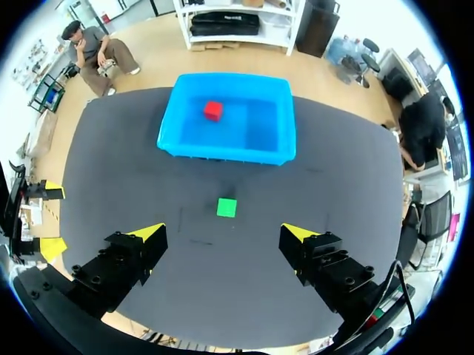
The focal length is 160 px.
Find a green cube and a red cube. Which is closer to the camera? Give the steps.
Green cube: at (226, 205), depth ≈ 26.0 cm
Red cube: at (212, 110), depth ≈ 29.2 cm
Compare the depths: 26.0 < 29.2
Closer: green cube
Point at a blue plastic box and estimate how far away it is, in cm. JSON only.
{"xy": [255, 129], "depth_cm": 31.3}
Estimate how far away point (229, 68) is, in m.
1.239
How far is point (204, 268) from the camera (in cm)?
26.4
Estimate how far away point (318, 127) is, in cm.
31.3
